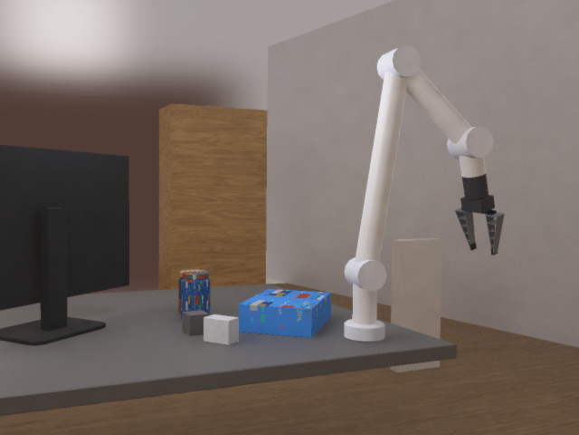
Straight-line distance, the box at (285, 313) to the cube at (194, 322): 0.7 feet.
From the block at (221, 329) to the monitor at (26, 233) it is 1.5 feet.
The camera depth at the cube at (194, 322) is 4.4 feet.
